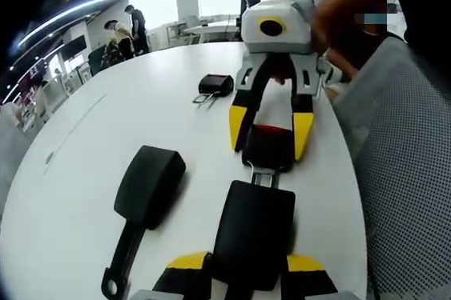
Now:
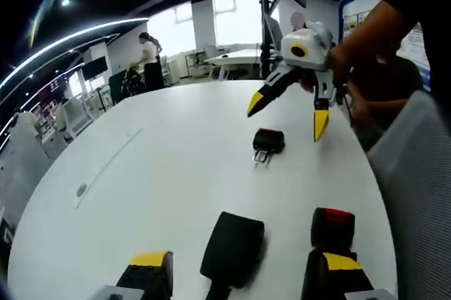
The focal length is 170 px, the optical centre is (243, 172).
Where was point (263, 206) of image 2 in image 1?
[194, 143]
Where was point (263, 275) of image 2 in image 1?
[180, 216]
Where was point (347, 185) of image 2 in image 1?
hidden
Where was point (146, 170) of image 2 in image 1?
[101, 125]
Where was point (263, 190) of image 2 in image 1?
[199, 128]
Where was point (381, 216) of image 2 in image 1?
[344, 163]
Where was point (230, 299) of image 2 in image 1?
[145, 243]
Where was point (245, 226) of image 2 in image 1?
[160, 156]
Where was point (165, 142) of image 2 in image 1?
[122, 99]
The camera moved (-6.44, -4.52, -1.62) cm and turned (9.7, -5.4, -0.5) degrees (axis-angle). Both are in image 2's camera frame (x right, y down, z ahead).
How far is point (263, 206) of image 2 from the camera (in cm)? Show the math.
Same point in image 1: (194, 143)
Lens distortion: small
With the camera's turn undone = (194, 143) rotated by (-9.7, 5.4, 0.5) degrees = (212, 172)
Disparity in x = 212 - 263 = -51 px
Pixels from centre = 212 - 243 = -31 px
Depth = (focal length · move right - pixels from centre · move ahead) / disparity = (170 · (-6.44) - (-31) · (-1.62)) / (-51) = (-1094.8 - 50.22) / (-51) = -1145.02 / (-51) = 22.5 cm
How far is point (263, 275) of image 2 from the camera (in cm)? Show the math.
Same point in image 1: (180, 216)
Lens distortion: too large to triangulate
Depth ≈ 15.3 cm
